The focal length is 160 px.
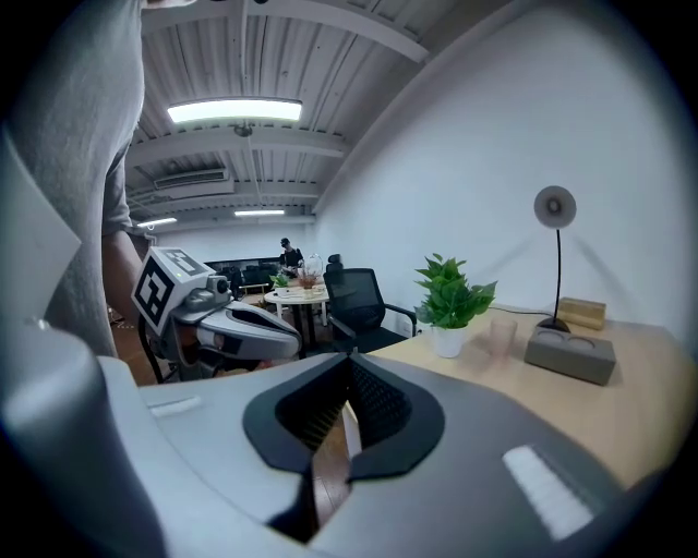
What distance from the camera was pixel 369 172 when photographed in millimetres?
1830

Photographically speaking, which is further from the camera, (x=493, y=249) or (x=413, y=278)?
(x=413, y=278)

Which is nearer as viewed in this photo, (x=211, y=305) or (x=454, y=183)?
(x=211, y=305)

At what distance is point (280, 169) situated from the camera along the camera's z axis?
9.113 ft

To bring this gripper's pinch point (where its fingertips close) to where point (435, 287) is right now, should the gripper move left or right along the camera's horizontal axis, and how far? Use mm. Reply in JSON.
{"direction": "right", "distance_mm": 226}

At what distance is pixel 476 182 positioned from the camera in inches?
30.62

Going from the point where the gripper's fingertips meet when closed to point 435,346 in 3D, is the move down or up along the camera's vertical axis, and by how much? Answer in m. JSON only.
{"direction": "down", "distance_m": 0.148}

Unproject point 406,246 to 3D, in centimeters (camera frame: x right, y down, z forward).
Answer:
(50.6, -26.9, 143.8)

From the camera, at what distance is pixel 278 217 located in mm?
4315

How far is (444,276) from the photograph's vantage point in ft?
1.379

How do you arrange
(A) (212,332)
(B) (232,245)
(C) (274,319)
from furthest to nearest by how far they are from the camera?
(B) (232,245)
(C) (274,319)
(A) (212,332)

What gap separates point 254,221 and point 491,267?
16.569 ft

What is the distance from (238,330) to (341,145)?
9.033 feet

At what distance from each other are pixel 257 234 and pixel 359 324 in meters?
4.304

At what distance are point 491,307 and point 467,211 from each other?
0.596 metres

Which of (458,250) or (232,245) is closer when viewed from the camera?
(458,250)

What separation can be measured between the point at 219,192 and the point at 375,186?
10.208 feet

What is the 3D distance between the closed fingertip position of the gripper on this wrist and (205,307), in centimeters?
16.1

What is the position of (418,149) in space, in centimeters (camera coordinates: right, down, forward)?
(56.4, -105.4, 111.7)

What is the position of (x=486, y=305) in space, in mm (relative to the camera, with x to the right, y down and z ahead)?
(356, 76, 355)

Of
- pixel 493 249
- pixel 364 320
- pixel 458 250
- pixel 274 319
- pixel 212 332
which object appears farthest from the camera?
pixel 364 320

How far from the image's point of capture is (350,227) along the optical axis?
246.7 cm

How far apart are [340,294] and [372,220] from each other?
1.103 meters

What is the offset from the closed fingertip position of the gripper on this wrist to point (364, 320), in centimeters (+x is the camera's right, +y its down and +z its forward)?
(12.2, 30.1, 117.3)

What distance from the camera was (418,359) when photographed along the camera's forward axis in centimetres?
41.3

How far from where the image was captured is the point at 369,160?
1788mm

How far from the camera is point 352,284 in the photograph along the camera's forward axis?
1302 mm
